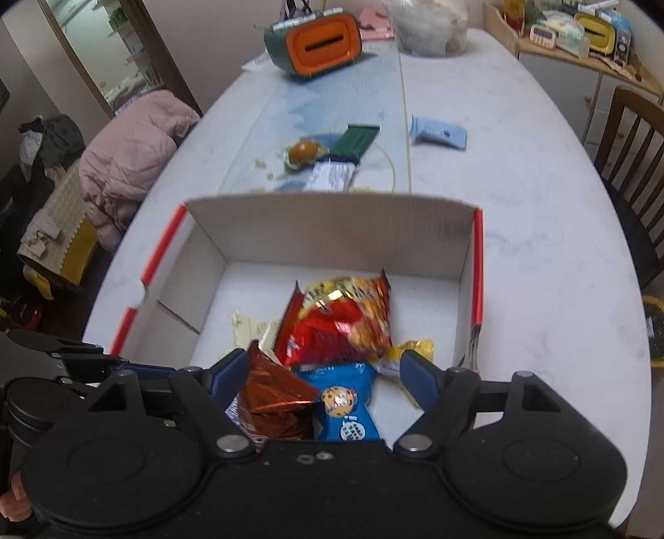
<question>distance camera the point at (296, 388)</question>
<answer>about 8.3 in</answer>
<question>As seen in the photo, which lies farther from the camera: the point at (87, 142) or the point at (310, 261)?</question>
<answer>the point at (87, 142)</answer>
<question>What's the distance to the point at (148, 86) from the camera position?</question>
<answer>about 94.2 in</answer>
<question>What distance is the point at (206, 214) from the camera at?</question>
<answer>about 11.7 in</answer>
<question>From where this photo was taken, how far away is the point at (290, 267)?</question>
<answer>about 13.6 in</answer>
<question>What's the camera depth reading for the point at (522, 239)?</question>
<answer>about 11.7 in</answer>
